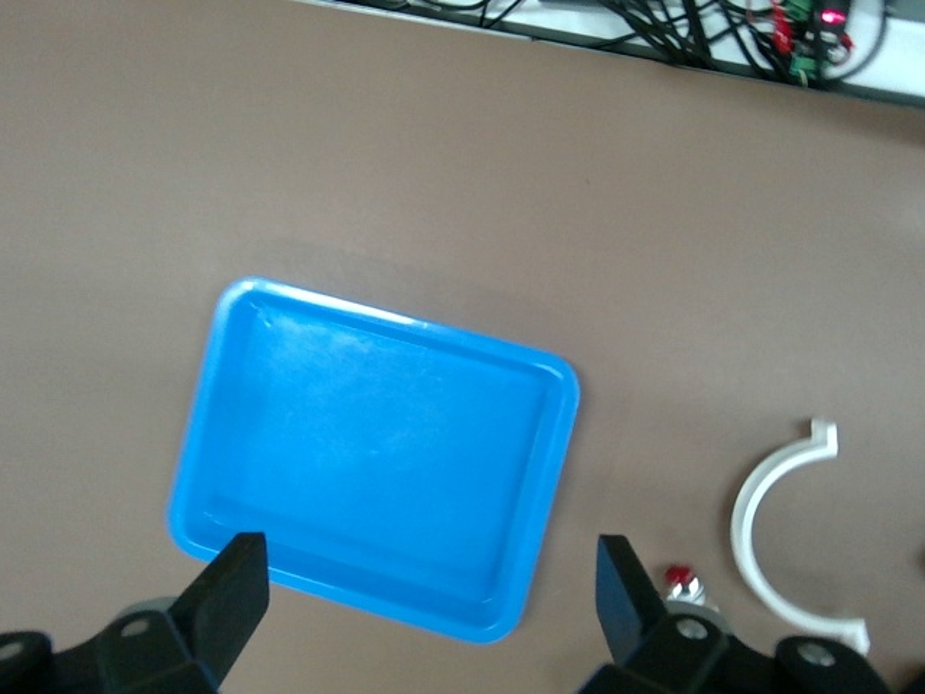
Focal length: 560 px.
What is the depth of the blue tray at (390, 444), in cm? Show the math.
Real size ≈ 33.6 cm
Opposite edges: (190, 412), (549, 508)
Size in the image = √((549 − 190)² + (508 − 412)²) = 372 px
Depth = focal length × real size ÷ size in the image = 560 × 33.6 ÷ 372 = 50.6 cm
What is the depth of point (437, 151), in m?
0.518
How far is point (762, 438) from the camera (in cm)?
50.1
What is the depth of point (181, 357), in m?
0.538
